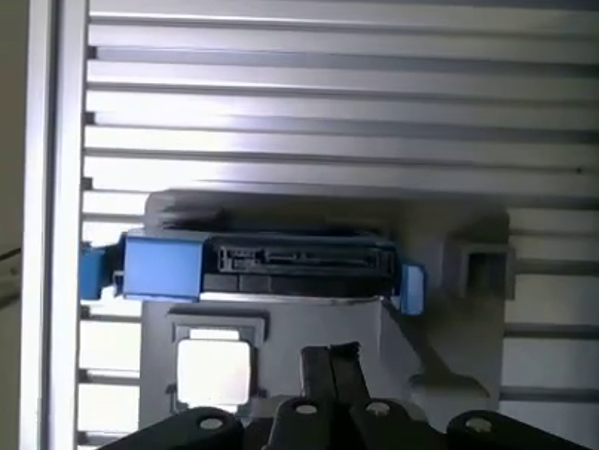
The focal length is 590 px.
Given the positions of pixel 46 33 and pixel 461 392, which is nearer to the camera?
pixel 461 392

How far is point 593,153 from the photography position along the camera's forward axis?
35.5 cm

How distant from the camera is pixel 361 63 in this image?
34.9 centimetres

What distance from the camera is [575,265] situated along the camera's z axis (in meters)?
0.358

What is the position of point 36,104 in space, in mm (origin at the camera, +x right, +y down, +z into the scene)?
(-159, -73, 347)

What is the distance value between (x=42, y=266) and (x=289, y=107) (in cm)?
17.7

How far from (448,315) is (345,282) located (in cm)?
16.3

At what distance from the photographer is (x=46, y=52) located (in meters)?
0.345

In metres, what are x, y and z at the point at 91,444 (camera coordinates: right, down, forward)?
(-0.128, 0.135, 0.365)

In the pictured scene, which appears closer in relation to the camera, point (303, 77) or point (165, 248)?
point (165, 248)

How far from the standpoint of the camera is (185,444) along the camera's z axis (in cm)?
10.1

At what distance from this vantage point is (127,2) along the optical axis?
1.137ft

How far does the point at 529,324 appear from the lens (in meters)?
0.360

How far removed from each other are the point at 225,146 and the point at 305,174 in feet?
0.167

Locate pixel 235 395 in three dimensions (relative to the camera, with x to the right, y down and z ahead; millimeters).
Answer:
(-37, 99, 346)

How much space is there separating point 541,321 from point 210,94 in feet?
0.791

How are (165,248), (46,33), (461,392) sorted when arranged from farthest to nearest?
(46,33)
(461,392)
(165,248)

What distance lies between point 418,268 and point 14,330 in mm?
1123

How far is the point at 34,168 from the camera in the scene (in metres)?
0.349

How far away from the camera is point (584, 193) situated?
356 mm

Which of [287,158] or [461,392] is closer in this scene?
[461,392]

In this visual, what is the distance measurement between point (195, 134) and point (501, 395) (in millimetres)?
243

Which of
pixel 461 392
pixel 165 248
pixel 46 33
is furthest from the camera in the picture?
pixel 46 33
